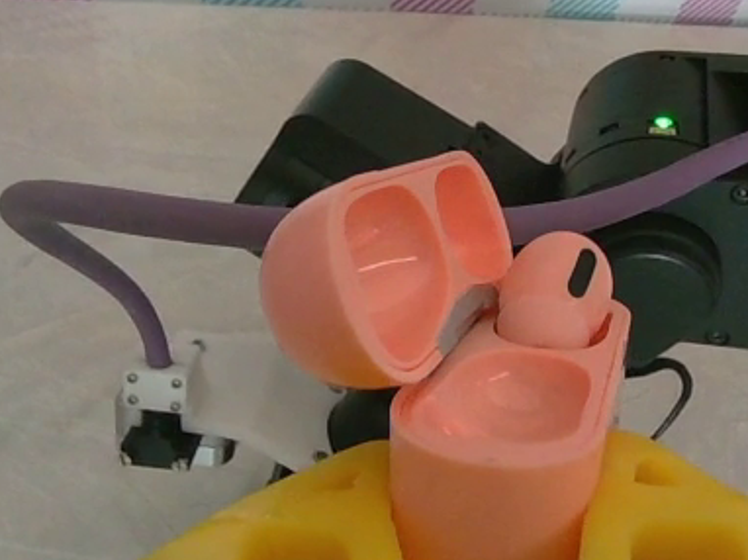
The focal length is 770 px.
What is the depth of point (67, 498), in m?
0.341
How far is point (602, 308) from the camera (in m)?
0.104
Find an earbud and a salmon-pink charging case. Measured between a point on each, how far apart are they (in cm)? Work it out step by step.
Earbud: at (557, 290), depth ≈ 10.0 cm
Salmon-pink charging case: at (382, 267), depth ≈ 8.8 cm
Gap in the image plane ≈ 2.1 cm
Depth gap = 10.0 - 8.8 = 1.2 cm
Straight-line distance = √(gap in the image plane² + depth gap²) = √(2.1² + 1.2²) = 2.4 cm
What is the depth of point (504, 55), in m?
0.723
